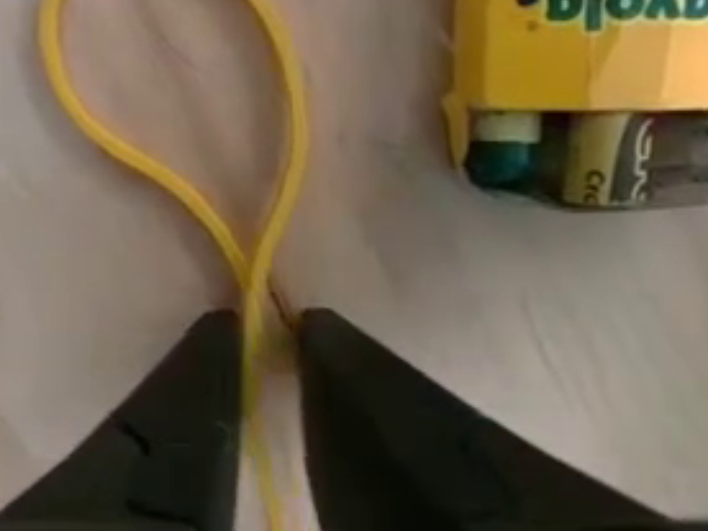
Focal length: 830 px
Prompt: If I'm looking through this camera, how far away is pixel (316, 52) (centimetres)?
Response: approx. 10 centimetres

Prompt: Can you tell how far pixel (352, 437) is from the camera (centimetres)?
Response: approx. 9 centimetres

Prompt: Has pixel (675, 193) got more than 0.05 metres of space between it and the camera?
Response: yes

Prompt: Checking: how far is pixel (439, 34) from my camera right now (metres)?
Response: approx. 0.10 metres

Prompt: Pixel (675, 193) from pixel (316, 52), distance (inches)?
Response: approx. 2 inches

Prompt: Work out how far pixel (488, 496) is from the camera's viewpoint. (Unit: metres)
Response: approx. 0.07 metres

